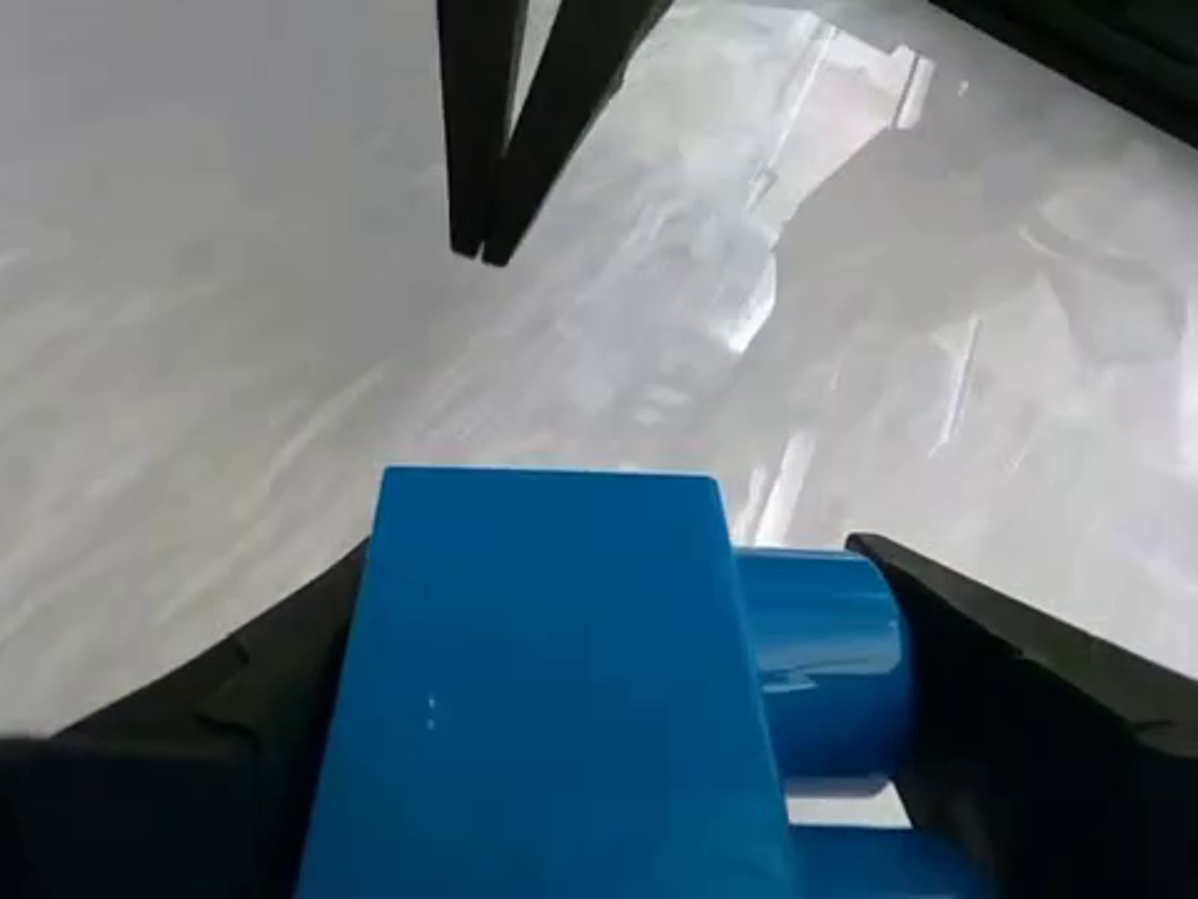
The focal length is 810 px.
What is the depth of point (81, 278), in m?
0.147
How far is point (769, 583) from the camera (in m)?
0.083
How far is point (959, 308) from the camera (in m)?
0.197
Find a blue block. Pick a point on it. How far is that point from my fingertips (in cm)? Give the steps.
Where the fingertips would meet: pixel (623, 592), depth ≈ 10.9 cm
Blue block: pixel (552, 770), depth ≈ 6.1 cm
Ahead = object depth - fingertip depth = 6.1 - 10.9 = -4.8 cm
Right of the fingertips ≈ -1.0 cm
Down from the fingertips ≈ 0.5 cm
Straight-line distance = √(ahead² + right² + down²) = √((-4.8)² + (-1.0)² + 0.5²) = 4.9 cm
